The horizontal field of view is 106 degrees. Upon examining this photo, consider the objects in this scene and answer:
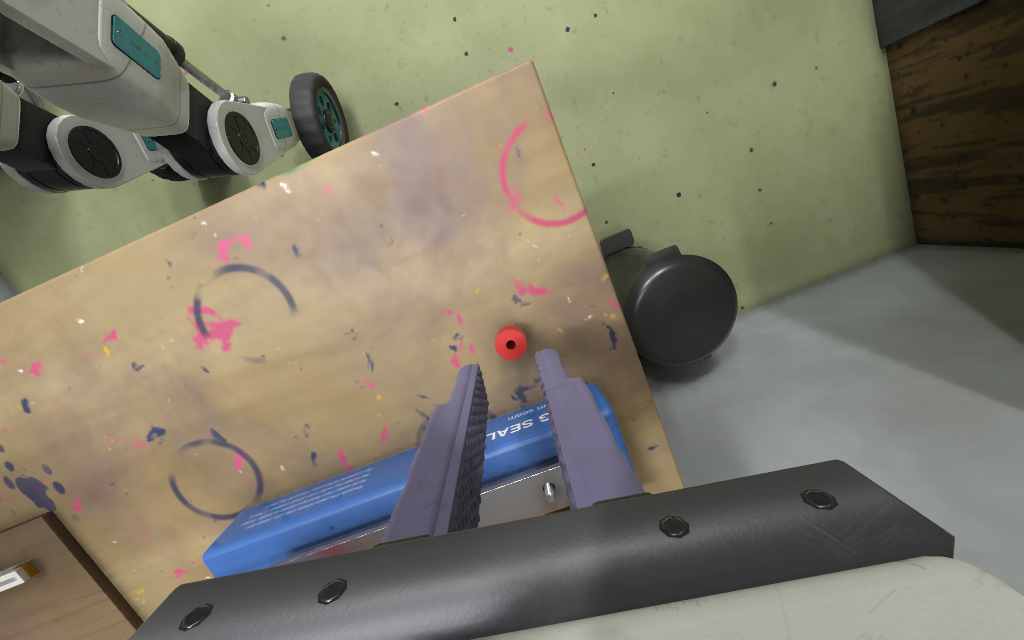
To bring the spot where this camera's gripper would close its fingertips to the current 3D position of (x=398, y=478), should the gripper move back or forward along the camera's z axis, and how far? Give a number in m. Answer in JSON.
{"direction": "forward", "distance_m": 0.056}

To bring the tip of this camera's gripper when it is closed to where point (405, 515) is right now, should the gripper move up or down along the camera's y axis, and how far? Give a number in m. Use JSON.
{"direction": "down", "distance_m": 0.018}

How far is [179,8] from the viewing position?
994 mm

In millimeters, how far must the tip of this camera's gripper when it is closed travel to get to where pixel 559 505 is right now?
95

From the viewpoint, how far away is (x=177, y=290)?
270 millimetres

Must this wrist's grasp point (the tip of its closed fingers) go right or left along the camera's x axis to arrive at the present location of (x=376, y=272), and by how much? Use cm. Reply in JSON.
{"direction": "left", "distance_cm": 9.5}

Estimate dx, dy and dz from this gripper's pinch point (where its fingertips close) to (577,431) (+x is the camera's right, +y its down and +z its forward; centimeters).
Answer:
(2.0, 0.3, -8.8)

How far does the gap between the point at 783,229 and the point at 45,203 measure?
2.139 m

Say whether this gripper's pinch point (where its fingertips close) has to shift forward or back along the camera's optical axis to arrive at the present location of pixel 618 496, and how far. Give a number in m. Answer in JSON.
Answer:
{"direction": "back", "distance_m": 0.118}

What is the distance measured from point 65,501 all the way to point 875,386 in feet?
3.644

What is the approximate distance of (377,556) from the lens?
0.233ft

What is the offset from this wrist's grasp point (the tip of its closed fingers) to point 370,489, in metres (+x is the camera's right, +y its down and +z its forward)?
(-0.096, 0.084, 0.056)

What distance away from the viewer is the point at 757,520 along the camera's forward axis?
6.2cm

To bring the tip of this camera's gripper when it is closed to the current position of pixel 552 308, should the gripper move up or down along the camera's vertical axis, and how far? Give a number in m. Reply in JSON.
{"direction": "up", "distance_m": 0.039}

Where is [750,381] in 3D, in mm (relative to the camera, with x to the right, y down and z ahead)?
(544, 140, 882)

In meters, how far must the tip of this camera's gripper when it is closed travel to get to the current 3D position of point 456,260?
0.104

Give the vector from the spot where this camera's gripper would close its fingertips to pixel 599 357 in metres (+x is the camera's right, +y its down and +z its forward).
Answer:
(0.066, -0.003, 0.083)

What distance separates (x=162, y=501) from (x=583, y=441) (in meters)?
0.376

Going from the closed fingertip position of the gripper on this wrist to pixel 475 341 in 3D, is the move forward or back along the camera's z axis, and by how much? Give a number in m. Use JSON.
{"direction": "forward", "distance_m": 0.078}

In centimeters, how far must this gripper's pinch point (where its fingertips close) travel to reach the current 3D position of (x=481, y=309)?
8.5
